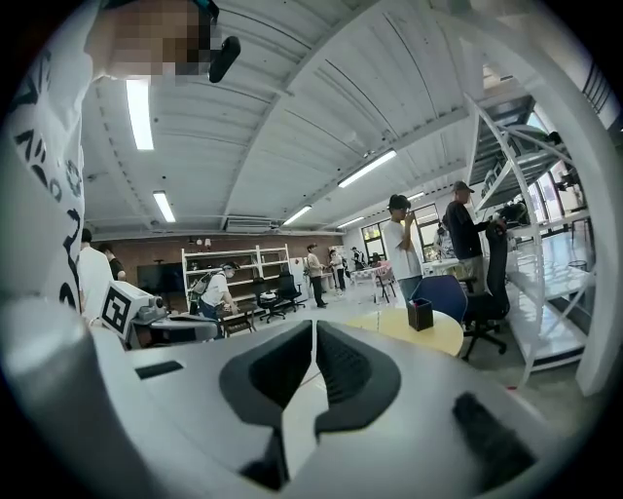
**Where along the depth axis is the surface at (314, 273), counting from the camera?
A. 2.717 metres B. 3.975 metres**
B

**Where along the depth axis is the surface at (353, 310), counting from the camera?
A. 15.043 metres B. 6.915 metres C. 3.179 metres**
C

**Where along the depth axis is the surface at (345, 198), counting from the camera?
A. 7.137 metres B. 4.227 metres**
B

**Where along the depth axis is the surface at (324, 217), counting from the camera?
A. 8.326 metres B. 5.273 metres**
B

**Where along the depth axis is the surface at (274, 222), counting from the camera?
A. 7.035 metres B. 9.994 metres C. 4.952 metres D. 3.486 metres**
C

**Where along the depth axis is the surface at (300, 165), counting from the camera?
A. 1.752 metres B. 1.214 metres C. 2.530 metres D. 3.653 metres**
C

